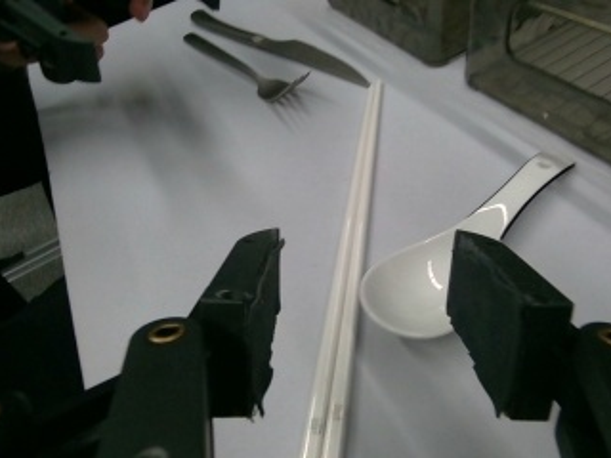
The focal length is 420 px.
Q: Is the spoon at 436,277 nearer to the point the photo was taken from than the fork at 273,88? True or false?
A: True.
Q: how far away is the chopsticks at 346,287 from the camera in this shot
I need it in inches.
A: Approximately 7.5 inches.
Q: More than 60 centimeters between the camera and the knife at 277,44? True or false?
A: False.
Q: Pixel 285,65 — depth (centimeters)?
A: Approximately 32.3 centimeters.
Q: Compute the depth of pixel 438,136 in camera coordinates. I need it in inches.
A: Approximately 9.3 inches.
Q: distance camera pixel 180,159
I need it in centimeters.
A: Approximately 28.3 centimeters.
